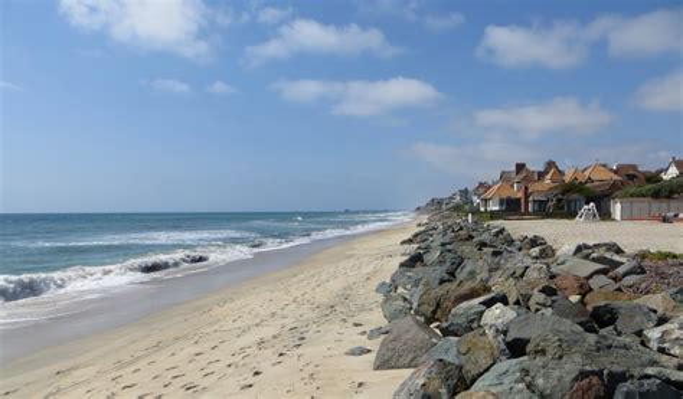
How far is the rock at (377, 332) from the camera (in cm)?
737.1
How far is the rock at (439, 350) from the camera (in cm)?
513.3
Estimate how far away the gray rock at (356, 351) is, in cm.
661.3
